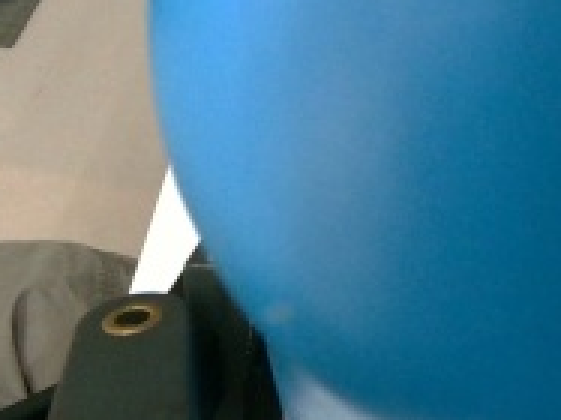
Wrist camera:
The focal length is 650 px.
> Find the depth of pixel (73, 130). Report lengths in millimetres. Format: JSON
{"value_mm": 1256}
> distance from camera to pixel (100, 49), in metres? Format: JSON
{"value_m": 1.355}
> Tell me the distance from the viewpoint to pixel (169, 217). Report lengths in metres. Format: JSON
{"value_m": 0.318}
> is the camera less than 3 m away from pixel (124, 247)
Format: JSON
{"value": true}
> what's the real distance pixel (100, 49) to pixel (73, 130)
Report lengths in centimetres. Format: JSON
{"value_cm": 20.0}
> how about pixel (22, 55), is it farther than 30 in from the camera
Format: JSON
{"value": true}
